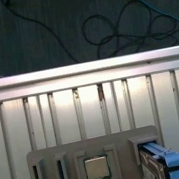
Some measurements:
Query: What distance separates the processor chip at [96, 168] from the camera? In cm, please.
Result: 34.3 cm
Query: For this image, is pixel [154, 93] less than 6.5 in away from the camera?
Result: Nope
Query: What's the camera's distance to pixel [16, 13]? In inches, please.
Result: 50.6 in
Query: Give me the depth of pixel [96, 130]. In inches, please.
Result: 14.6 in
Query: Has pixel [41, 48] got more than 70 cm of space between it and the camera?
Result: Yep
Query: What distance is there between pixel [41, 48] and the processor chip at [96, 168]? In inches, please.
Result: 39.5 in
